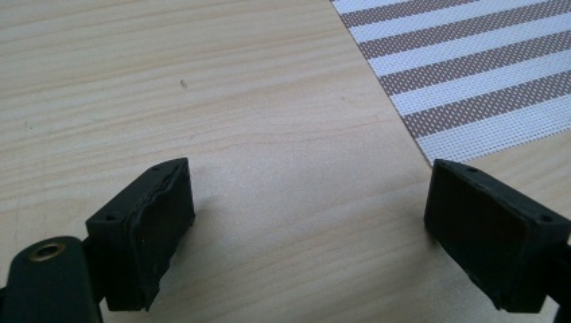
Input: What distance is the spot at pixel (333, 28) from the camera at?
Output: 6 in.
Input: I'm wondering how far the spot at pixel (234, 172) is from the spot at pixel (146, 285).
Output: 2 in.
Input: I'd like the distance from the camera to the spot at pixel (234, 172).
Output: 4 in.
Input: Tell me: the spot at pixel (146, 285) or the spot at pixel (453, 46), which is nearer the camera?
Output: The spot at pixel (146, 285).
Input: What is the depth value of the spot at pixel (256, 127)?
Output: 5 in.
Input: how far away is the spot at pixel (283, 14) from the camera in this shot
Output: 6 in.
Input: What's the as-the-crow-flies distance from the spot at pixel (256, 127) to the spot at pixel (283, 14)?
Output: 3 in.
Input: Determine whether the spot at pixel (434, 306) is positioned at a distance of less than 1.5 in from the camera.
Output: No.
